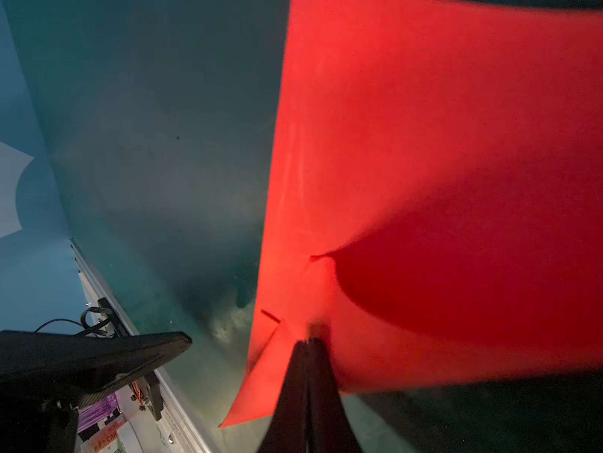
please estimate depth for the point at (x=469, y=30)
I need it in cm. 4.5 cm
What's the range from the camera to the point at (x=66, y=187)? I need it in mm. 394 mm
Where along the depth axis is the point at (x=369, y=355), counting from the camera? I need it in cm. 8.3 cm
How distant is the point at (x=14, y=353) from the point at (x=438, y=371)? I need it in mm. 169 mm
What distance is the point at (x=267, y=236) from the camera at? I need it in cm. 10.0 cm
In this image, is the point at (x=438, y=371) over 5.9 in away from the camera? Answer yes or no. no
